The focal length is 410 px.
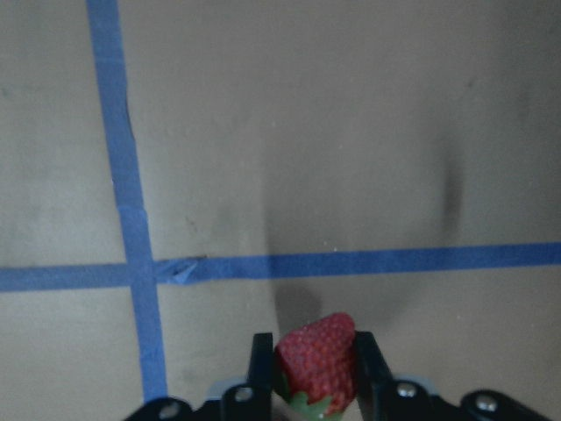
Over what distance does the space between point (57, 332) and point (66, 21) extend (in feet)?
0.38

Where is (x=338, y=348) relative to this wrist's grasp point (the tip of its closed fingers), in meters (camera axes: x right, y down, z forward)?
(0.007, -0.011, -0.021)

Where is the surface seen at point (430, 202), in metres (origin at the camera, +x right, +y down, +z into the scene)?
(0.057, -0.004, 0.155)

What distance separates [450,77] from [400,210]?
50 millimetres

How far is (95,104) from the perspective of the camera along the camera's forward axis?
0.456 ft

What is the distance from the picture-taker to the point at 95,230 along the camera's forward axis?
151mm

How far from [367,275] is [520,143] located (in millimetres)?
75

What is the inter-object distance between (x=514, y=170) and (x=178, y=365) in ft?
0.50

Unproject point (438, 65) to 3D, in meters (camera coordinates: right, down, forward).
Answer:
(0.054, -0.051, 0.141)

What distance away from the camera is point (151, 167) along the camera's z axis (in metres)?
0.15

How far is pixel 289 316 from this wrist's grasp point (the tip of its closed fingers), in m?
0.02

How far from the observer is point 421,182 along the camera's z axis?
152mm

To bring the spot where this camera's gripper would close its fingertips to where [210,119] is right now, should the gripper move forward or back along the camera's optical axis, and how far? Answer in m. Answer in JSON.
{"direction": "back", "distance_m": 0.018}

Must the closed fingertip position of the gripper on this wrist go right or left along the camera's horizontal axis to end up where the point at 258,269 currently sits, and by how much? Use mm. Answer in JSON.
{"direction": "left", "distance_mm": 21}

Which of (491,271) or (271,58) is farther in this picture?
(491,271)

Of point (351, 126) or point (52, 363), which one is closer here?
point (351, 126)

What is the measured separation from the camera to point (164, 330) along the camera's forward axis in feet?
0.54

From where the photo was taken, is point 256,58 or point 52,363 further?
point 52,363

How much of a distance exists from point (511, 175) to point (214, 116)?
0.369 ft

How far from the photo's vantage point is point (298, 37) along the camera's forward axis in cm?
13.6

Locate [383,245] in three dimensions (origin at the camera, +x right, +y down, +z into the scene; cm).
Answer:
(4.0, 1.3, 15.8)

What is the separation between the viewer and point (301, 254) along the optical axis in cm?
15.8

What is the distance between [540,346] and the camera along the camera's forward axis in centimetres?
17.5

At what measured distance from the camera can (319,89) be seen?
14.1 cm

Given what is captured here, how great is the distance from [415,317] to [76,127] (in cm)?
14.8
